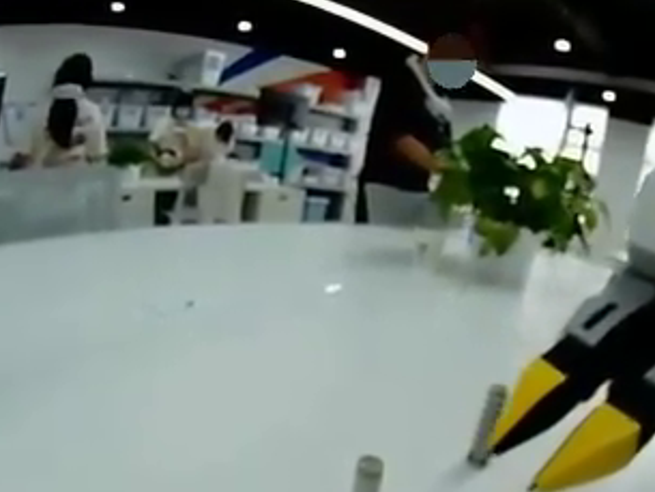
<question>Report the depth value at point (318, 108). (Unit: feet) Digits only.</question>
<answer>18</answer>
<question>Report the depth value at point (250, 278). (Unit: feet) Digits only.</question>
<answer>2</answer>
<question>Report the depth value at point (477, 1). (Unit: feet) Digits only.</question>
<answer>12</answer>
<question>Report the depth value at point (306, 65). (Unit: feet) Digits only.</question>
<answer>18</answer>
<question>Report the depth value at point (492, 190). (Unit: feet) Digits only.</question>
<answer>3</answer>
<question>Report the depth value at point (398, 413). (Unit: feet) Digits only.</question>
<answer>1</answer>
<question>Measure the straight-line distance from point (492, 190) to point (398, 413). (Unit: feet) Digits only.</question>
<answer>2</answer>
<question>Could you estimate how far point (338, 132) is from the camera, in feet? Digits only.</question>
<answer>18</answer>
